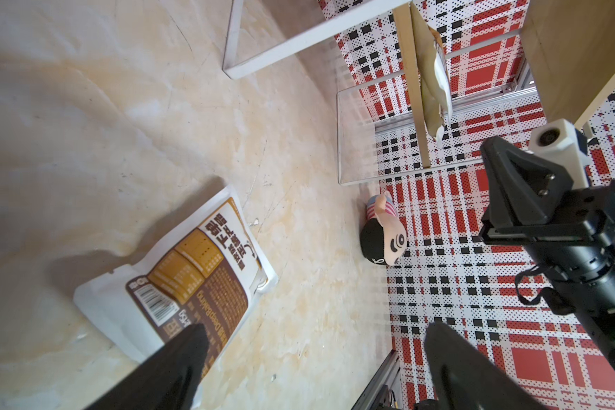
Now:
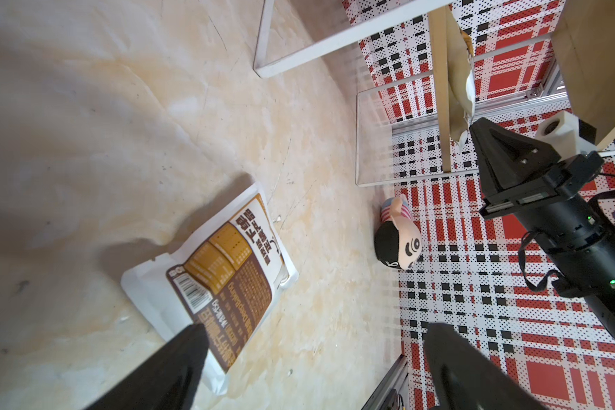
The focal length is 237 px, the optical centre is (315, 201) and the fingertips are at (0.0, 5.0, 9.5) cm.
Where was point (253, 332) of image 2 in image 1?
[228, 340]
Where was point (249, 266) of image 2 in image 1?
[220, 273]
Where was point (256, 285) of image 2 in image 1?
[229, 291]
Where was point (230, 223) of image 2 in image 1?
[199, 229]
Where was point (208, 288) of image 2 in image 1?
[173, 299]
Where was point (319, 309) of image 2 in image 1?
[303, 311]
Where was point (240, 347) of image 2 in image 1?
[213, 357]
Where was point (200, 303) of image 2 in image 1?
[165, 314]
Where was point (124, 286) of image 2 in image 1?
[77, 302]
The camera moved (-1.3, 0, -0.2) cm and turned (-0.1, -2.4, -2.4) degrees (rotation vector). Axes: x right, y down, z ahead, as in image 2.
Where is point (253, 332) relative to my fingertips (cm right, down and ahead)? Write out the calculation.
Same point in image 1: (228, 340)
Lens distortion: small
With the camera's turn undone = (228, 340) rotated by (0.1, 2.4, 2.4) degrees = (234, 334)
Shift in x = 234 - 253 = -19 px
Pixels from centre = 234 - 315 = -81 px
Depth = (focal length · move right - pixels from centre · move ahead) / shift = (237 · (-1.3) - (-81) · (-0.2)) / (-19) = (-308.1 - 16.2) / (-19) = -324.3 / (-19) = 17.1 cm
Right of the camera ≈ -4.5 cm
Down from the camera ≈ 8.8 cm
Offset = (right, down, depth) - fingertips = (-4.5, 8.8, 17.1) - (0.0, 5.0, 9.5) = (-4.5, 3.8, 7.6) cm
Would the fingertips close on that exact spot? no
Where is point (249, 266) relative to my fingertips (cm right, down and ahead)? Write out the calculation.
Same point in image 1: (220, 273)
Lens distortion: small
With the camera's turn undone = (220, 273) rotated by (0.1, 2.4, 2.4) degrees = (229, 268)
Shift in x = 229 - 249 = -20 px
Pixels from centre = 229 - 315 = -86 px
Depth = (focal length · move right - pixels from centre · move ahead) / shift = (237 · (-1.3) - (-86) · (-0.2)) / (-20) = (-308.1 - 17.2) / (-20) = -325.3 / (-20) = 16.3 cm
Right of the camera ≈ -4.5 cm
Down from the camera ≈ 4.2 cm
Offset = (right, down, depth) - fingertips = (-4.5, 4.2, 16.3) - (0.0, 5.0, 9.5) = (-4.5, -0.8, 6.8) cm
Would the fingertips close on that exact spot? no
